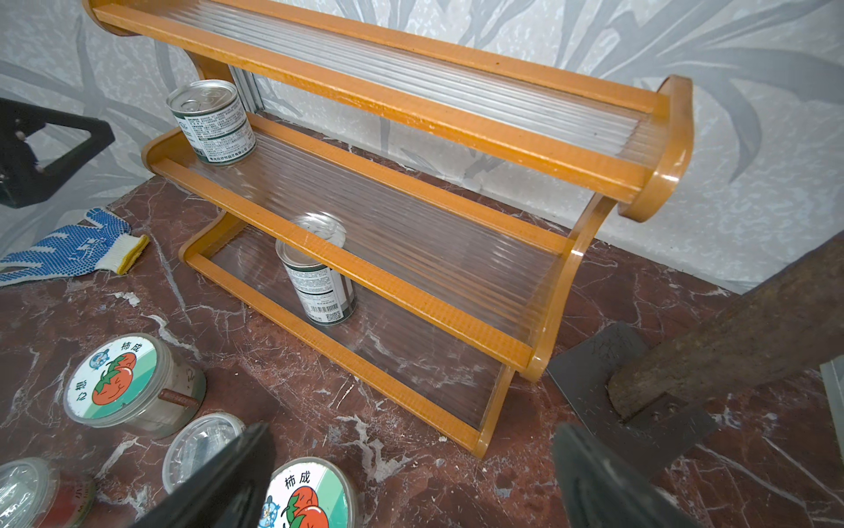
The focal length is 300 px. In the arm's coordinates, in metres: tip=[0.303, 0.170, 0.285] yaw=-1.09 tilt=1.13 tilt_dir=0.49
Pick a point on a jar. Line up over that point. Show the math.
Jar: pixel (136, 389)
Where the gripper would land: (413, 493)
Offset right in the image ~ -0.268 m
Offset up in the image ~ 0.066 m
Image right, in the arm's axes = (cos(yaw), sin(yaw)) = (cos(-1.09), sin(-1.09)) = (0.462, -0.887)
Image up, in the arm's axes = (-sin(yaw), cos(yaw)) = (0.887, 0.462)
Move = offset right * image right + offset up * image up = -0.268 * (0.462, -0.887) + 0.066 * (0.887, 0.462) = (-0.065, 0.268) m
New position = tip + move = (0.303, 0.170) + (-0.065, 0.268) = (0.238, 0.438) m
Length of the move = sqrt((-0.065)**2 + 0.268**2) = 0.276 m
Lined up already (within 0.02 m)? 0.276 >= 0.02, so no
